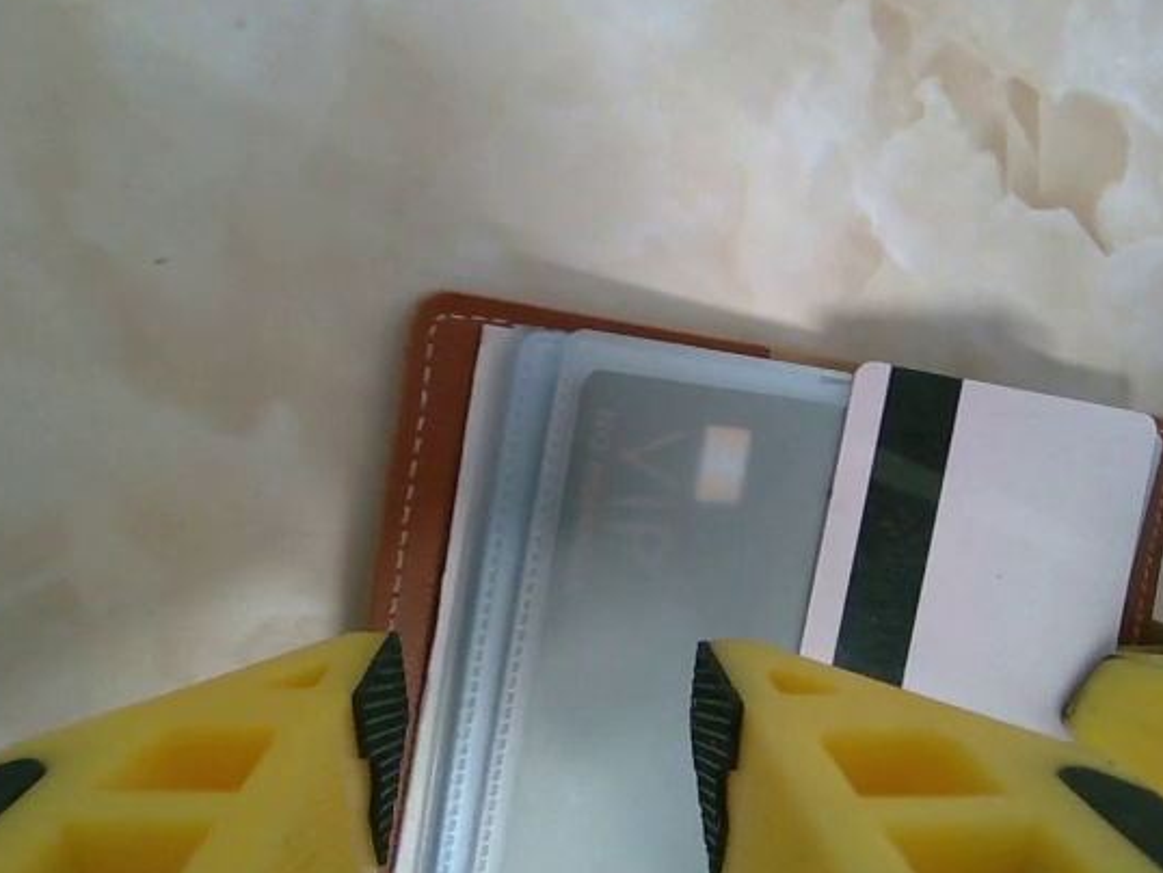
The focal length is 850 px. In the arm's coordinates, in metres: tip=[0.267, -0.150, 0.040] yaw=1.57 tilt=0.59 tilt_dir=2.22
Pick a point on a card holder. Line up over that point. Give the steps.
Card holder: pixel (431, 491)
Spot straight below the gripper: (465, 603)
Offset right in the image ≈ -0.004 m
Offset up in the image ≈ 0.016 m
Image right, in the arm's axes = (cos(yaw), sin(yaw)) = (cos(1.57), sin(1.57)) = (0.001, 1.000)
Image up, in the arm's axes = (-sin(yaw), cos(yaw)) = (-1.000, 0.001)
Move = offset right × image right + offset up × image up = -0.004 × (0.001, 1.000) + 0.016 × (-1.000, 0.001) = (-0.016, -0.004) m
New position = tip + move = (0.267, -0.150) + (-0.016, -0.004) = (0.251, -0.154) m
Length of the move = √((-0.016)² + (-0.004)²) = 0.016 m
Lined up before moving (within 0.02 m)? 0.016 < 0.02, so yes
